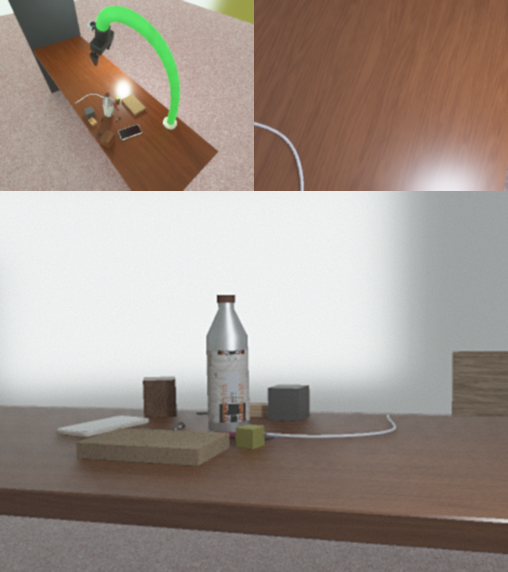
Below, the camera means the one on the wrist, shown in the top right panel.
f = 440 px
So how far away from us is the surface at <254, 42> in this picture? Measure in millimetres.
Close to 702 millimetres.
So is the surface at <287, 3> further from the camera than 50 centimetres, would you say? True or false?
true
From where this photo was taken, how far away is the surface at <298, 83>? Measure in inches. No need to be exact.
28 inches.
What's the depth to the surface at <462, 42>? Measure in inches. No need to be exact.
That's 34 inches.
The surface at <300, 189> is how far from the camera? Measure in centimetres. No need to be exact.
Roughly 63 centimetres.
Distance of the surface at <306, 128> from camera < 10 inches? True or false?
false
